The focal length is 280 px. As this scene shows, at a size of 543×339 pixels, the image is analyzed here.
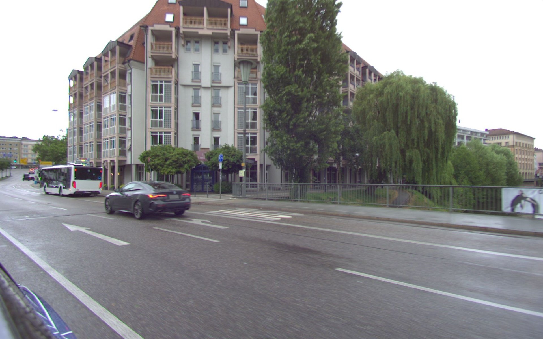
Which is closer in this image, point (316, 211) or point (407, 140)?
point (316, 211)

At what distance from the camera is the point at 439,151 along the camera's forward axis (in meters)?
31.2

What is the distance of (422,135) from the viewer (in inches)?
1217

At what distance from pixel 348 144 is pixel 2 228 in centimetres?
3239

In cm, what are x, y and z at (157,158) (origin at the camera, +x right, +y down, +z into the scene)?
(-1051, -97, 2700)

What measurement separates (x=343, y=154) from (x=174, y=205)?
23397mm

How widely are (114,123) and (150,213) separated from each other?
105 ft

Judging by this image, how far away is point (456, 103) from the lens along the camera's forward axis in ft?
104

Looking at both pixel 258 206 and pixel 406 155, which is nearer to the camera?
pixel 258 206

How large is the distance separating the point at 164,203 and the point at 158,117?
24.6m

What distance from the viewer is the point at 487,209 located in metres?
9.98

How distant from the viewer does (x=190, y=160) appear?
2737cm

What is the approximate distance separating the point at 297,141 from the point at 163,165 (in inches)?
532

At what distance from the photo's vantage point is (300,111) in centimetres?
2016

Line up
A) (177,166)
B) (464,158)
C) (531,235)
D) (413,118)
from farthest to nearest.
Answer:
(464,158) → (413,118) → (177,166) → (531,235)

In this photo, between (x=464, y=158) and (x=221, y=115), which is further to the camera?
(x=464, y=158)

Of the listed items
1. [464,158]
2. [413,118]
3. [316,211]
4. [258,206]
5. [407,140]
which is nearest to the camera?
[316,211]

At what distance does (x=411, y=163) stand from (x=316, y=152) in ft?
56.3

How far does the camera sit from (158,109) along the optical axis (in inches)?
1226

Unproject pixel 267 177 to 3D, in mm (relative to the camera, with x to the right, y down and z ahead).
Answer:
(38, 1107, 37312)

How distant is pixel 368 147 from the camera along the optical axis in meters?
32.5

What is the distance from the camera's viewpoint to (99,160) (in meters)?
40.0

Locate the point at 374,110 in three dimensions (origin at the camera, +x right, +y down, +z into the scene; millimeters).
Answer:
(12638, -6725, 33388)
